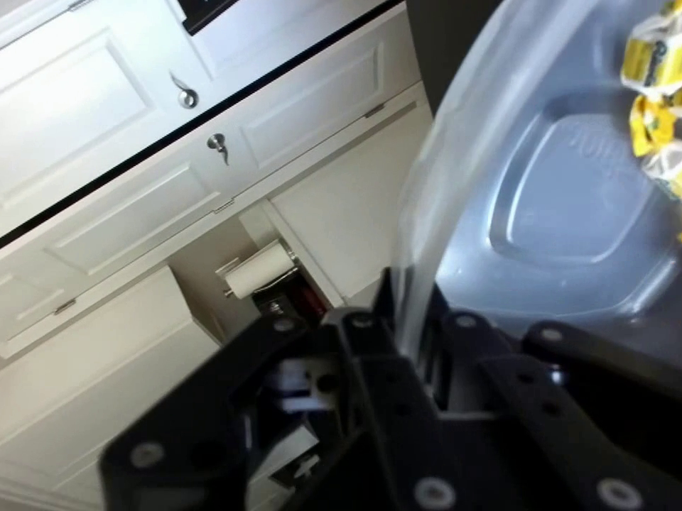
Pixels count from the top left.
1. Okay, the spot at (65, 323) versus the spot at (339, 42): which one's closer to the camera? Answer in JSON.
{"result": "spot at (339, 42)"}
2. What is the true 3D distance from the spot at (65, 323) to the spot at (145, 450)? (Unit: centimeters) Answer in JSON.
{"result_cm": 98.3}
3. Find how much deeper the spot at (44, 368) is than the spot at (145, 450) in this image. (Unit: centimeters) Answer in JSON.
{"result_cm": 81.8}
4. Check: the spot at (442, 32) nearer than 21 centimetres to camera? Answer in JSON.
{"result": false}
5. Can you tell how far the spot at (244, 451) is from the camera? (Unit: centimeters) Answer in JSON.
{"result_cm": 8.8}
